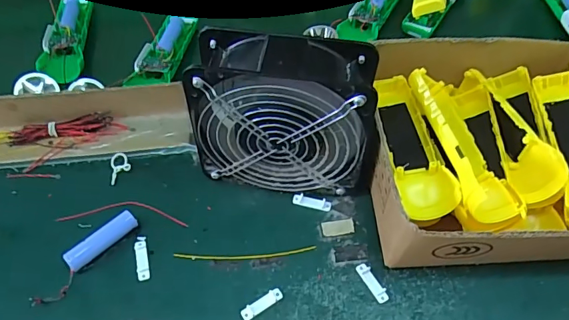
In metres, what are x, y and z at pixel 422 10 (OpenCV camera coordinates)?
(0.187, -0.203, 0.604)

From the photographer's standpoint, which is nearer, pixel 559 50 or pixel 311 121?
pixel 311 121

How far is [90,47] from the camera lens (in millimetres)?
626

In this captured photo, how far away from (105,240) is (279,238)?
15.6 cm

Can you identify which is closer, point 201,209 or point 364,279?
point 364,279

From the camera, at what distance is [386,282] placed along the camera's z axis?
15.33 inches

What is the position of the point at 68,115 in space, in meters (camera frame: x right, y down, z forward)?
(-0.231, -0.047, 0.475)

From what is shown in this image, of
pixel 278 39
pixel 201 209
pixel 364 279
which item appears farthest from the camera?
pixel 201 209

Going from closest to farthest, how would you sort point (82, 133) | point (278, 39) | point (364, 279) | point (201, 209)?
point (278, 39), point (364, 279), point (201, 209), point (82, 133)

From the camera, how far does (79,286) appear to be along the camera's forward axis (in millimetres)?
387

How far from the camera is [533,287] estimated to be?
0.39 metres

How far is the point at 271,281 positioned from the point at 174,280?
85mm

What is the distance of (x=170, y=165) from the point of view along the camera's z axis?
0.47 meters

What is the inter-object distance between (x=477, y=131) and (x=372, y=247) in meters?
0.17

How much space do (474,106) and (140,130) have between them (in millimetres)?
357

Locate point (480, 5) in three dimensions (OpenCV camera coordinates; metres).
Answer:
(0.441, -0.348, 1.000)

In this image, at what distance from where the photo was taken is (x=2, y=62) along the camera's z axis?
931 millimetres

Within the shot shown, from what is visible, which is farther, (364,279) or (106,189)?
(106,189)

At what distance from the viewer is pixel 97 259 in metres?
0.40

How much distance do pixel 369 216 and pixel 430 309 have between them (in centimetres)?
9.8

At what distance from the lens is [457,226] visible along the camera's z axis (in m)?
0.38

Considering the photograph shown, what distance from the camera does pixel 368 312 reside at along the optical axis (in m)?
0.37

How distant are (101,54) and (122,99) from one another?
0.585ft
